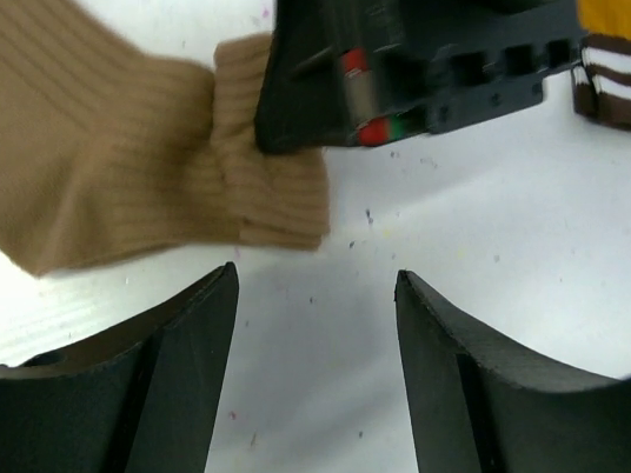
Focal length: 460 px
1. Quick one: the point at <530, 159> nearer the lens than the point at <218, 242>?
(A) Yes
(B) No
(B) No
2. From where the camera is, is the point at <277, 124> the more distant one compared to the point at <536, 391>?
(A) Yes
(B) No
(A) Yes
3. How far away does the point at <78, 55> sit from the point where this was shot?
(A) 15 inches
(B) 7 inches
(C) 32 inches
(B) 7 inches
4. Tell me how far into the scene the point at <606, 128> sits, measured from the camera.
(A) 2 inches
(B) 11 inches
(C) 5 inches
(B) 11 inches
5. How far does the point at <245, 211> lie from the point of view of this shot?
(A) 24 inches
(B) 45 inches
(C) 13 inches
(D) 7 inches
(D) 7 inches
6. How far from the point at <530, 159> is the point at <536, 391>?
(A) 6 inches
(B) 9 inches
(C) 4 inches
(B) 9 inches
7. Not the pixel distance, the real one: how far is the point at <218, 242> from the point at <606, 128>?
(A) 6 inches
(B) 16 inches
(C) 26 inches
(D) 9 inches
(D) 9 inches
